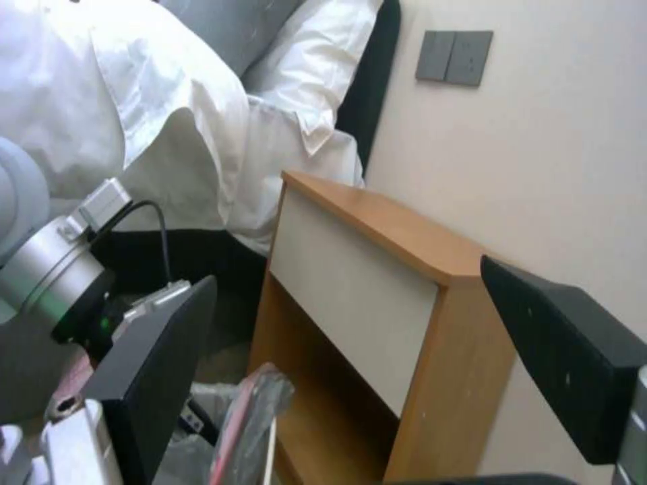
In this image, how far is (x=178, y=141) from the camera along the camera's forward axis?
49.0 centimetres

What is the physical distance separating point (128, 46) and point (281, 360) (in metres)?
0.554

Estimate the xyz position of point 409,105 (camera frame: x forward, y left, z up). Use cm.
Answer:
(84.4, -22.1, 27.1)

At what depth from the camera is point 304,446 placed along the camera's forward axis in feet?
2.098

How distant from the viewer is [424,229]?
0.621 meters

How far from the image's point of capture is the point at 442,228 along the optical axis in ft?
2.314

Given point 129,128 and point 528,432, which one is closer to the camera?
point 129,128

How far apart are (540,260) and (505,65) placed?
307 mm

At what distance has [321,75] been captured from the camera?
0.805 m

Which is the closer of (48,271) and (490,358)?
(48,271)

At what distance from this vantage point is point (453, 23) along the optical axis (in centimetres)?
75.6

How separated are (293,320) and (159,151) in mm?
403

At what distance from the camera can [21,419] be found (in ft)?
1.930

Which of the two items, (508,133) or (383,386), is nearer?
(383,386)

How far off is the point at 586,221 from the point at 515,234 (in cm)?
11.4

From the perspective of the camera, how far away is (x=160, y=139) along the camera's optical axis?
48.7cm

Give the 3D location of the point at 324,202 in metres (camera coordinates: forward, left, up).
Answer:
(0.537, -0.001, 0.052)
